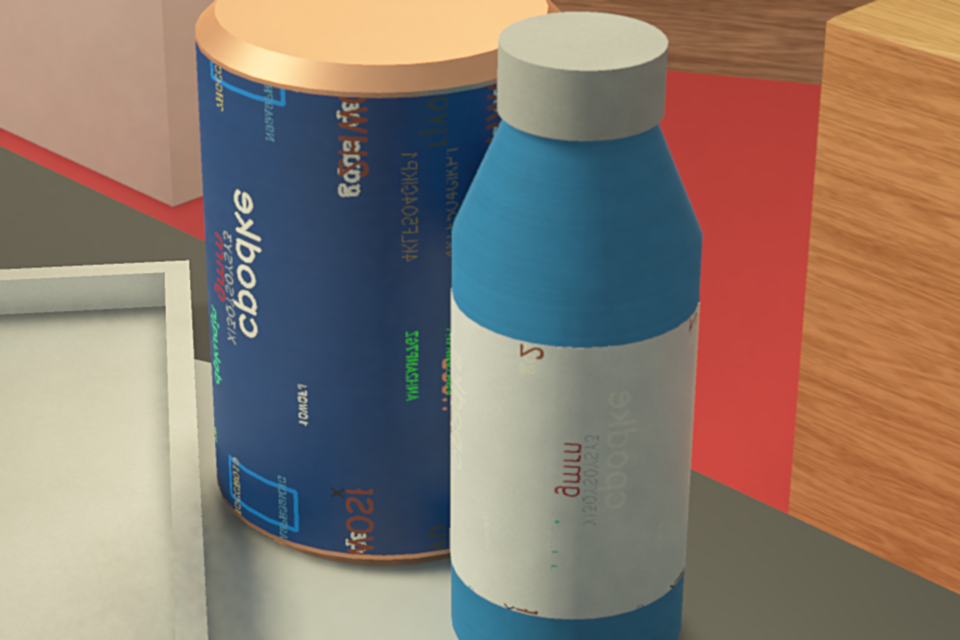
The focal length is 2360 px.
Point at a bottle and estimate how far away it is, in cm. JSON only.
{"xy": [574, 345], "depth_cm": 41.9}
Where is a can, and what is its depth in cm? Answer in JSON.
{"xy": [340, 258], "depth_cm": 45.4}
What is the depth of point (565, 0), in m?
3.153
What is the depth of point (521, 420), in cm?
42.9
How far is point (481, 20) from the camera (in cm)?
46.2
